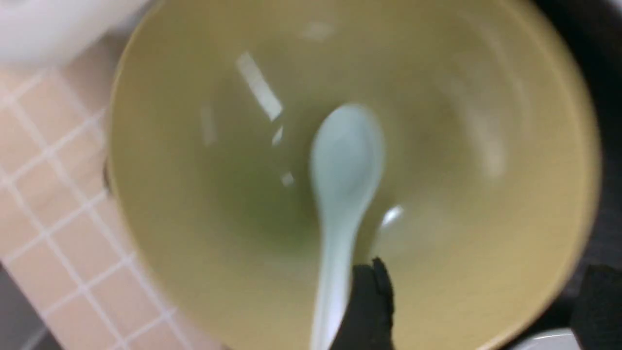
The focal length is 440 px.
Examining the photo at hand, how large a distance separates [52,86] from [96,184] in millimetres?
74

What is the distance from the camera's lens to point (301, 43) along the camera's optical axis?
267 mm

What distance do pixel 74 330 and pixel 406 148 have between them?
0.873ft

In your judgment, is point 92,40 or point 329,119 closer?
point 92,40

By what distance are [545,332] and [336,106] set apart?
7.71 inches

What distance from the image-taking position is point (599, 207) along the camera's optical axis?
0.907 ft

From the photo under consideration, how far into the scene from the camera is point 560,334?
27.4cm

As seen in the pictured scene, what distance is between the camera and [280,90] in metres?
0.282

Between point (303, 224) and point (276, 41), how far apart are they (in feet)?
0.385

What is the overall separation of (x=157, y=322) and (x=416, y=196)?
199 millimetres

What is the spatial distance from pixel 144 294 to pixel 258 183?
0.114 metres

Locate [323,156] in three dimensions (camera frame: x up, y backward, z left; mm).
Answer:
(17, -284, -3)

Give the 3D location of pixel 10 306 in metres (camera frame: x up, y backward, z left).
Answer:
(-0.090, -0.321, 0.225)

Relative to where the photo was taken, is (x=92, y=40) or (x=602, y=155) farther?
(x=602, y=155)

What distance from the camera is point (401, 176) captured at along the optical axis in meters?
0.283

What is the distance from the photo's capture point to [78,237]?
312mm

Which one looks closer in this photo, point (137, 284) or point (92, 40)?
point (92, 40)

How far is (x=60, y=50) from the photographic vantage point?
15.8 cm

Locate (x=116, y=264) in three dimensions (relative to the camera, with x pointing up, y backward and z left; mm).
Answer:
(-57, -310, 142)

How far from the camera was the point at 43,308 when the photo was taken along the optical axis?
0.318m

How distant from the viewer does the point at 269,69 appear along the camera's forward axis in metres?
0.275
